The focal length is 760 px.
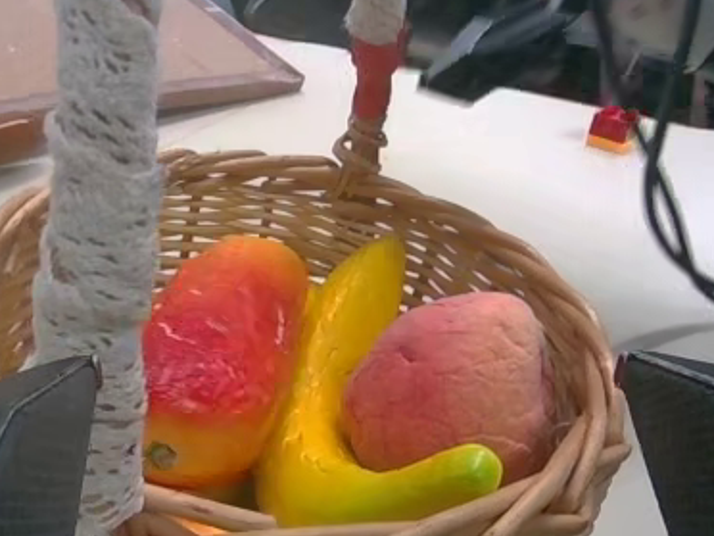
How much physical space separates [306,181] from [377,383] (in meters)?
0.106

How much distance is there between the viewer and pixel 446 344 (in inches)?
8.59

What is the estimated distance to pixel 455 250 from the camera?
298 millimetres

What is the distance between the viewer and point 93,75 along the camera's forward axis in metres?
0.107

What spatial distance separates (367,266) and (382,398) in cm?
7.5

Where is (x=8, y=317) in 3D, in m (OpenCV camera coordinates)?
(-0.108, 0.015, 0.222)

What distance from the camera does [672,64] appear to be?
35.6 cm

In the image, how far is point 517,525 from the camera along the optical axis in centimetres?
14.5

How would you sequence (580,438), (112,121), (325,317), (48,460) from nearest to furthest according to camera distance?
(48,460) → (112,121) → (580,438) → (325,317)

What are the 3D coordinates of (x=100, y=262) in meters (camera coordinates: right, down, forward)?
(-0.039, -0.001, 0.112)

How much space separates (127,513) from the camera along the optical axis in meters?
0.126

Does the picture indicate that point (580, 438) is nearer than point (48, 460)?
No

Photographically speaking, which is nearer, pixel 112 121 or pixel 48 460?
pixel 48 460

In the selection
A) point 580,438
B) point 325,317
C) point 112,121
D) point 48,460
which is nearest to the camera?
point 48,460

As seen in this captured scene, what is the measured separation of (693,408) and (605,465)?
10.6cm

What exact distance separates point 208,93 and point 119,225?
1.843 ft

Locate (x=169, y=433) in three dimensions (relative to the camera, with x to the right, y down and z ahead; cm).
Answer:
(-5.4, 4.8, 21.2)

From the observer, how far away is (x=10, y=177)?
0.482m

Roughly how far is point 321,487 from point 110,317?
107 millimetres

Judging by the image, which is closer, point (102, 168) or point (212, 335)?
point (102, 168)

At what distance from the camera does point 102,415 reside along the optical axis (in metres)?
0.117

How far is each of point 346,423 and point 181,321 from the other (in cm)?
6.0

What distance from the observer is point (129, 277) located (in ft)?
0.374
